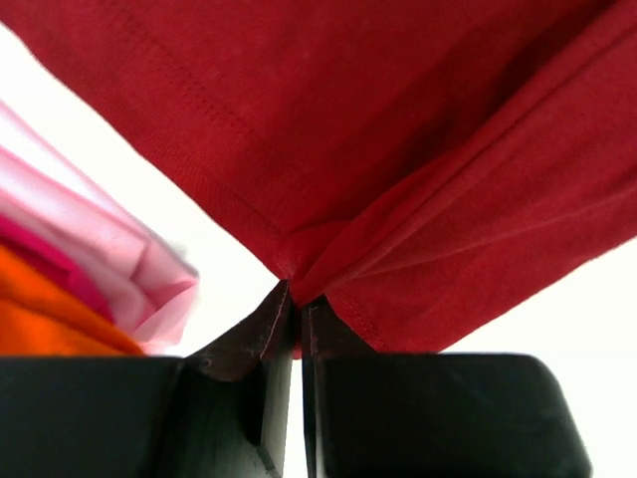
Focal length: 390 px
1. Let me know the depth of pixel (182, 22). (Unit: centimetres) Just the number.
13.4
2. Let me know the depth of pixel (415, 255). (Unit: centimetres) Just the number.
15.8
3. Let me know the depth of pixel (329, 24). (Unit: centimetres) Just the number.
12.8
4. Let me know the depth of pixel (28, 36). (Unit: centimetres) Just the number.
13.8
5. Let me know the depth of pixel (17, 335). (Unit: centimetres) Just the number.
12.6
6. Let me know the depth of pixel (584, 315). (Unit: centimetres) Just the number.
16.9
